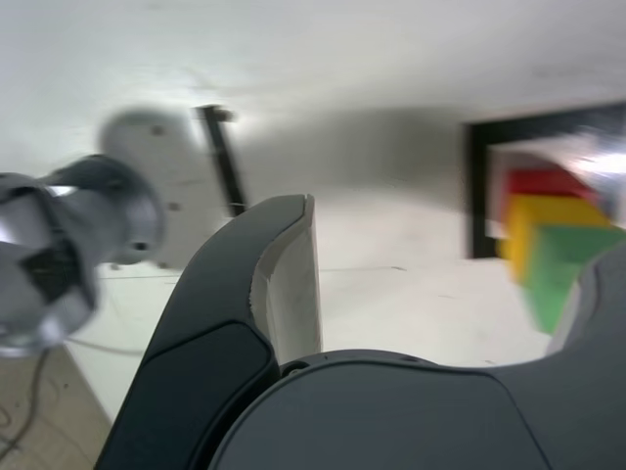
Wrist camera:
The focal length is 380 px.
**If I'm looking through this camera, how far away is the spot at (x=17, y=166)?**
360 mm.

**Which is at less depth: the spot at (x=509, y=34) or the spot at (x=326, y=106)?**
The spot at (x=509, y=34).

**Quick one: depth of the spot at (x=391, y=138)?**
270 mm.

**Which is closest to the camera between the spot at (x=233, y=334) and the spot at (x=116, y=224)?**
The spot at (x=233, y=334).

